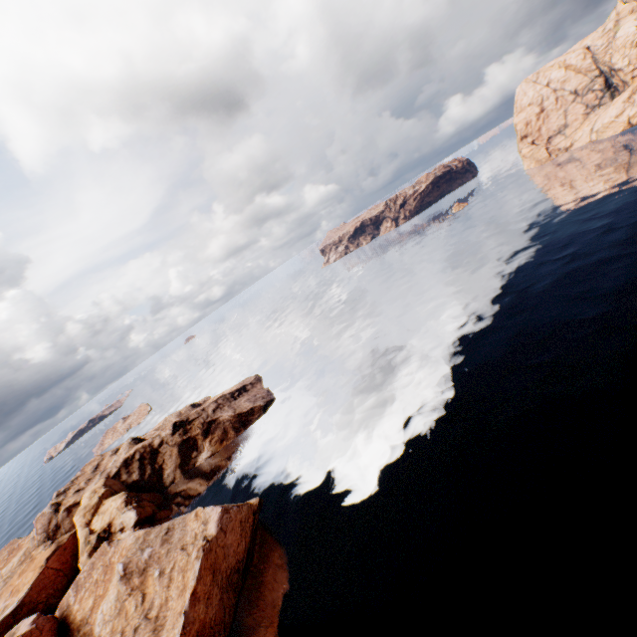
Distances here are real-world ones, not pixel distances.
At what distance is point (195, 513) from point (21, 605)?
30476 mm

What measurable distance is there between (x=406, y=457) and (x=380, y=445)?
15.4ft

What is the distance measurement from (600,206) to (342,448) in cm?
6843

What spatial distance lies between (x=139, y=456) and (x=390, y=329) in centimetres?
6030

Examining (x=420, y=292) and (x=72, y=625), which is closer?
(x=72, y=625)

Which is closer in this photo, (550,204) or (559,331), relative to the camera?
(559,331)

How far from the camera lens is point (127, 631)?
3306 centimetres

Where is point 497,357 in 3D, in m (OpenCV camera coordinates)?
(24.42, 5.37, 43.53)

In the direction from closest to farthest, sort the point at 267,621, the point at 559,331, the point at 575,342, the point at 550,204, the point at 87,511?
1. the point at 267,621
2. the point at 575,342
3. the point at 559,331
4. the point at 87,511
5. the point at 550,204

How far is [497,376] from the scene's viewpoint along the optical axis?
40.6 meters

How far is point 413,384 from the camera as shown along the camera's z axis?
49062 millimetres

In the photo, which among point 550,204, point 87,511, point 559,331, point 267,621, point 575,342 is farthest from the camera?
point 550,204

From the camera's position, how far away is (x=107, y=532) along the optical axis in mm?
51938

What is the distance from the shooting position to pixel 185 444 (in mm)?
68438

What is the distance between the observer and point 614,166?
75.4 m

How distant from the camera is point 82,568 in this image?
1907 inches

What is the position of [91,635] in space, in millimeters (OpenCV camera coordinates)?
(-26041, 36298, 36469)

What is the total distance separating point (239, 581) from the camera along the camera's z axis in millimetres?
35375

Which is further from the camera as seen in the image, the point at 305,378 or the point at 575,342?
the point at 305,378

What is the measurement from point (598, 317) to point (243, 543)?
50673 mm

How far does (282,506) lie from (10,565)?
212 feet

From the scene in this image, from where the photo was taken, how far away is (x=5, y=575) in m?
61.1

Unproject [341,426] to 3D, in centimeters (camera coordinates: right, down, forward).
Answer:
(371, 1712, 5050)
